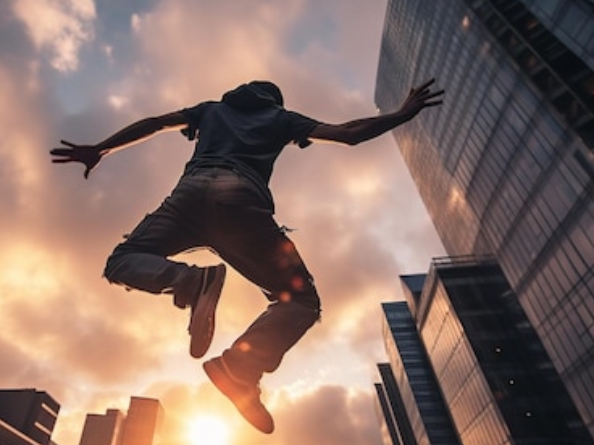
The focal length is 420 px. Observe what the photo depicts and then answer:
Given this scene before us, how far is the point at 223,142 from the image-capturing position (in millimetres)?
3438

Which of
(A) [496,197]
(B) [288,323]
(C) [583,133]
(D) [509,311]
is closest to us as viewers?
(B) [288,323]

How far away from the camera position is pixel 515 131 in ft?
142

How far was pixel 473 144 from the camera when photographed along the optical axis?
50.4 m

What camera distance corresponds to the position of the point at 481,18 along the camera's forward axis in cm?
4631

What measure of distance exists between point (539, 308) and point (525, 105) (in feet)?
61.2

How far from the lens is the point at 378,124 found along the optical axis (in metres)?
3.54

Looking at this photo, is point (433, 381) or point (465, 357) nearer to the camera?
point (465, 357)

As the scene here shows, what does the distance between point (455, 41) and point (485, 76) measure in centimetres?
656

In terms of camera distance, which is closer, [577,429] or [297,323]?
[297,323]

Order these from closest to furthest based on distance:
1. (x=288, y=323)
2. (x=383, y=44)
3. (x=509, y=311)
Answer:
(x=288, y=323) → (x=509, y=311) → (x=383, y=44)

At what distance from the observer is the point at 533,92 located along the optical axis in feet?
132

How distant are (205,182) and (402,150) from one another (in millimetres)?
78978

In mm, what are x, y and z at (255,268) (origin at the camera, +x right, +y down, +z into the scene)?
(-321, 331, 2993)

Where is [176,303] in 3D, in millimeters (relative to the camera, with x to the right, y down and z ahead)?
(-728, 485, 2390)

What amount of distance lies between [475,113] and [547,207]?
1367cm

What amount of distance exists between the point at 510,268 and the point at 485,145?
13.1 metres

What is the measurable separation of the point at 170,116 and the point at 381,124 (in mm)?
1868

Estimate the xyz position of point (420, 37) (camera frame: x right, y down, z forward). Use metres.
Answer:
(14.86, -23.53, 57.54)

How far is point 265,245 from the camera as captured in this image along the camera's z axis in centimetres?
286

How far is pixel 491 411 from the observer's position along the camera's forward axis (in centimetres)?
4976

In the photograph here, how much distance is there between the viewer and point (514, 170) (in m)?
44.3
